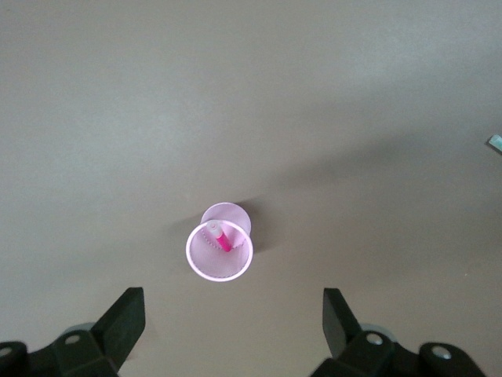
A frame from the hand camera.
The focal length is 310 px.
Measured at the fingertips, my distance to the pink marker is 0.234 m.
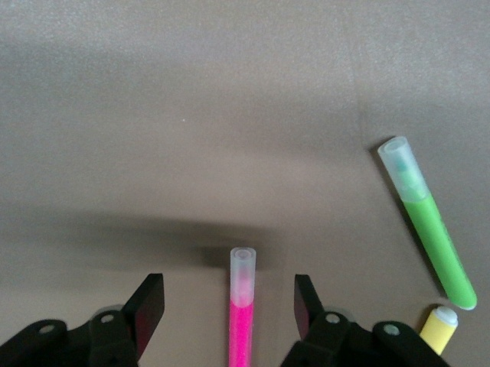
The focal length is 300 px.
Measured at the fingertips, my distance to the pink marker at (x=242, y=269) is 0.022 m.
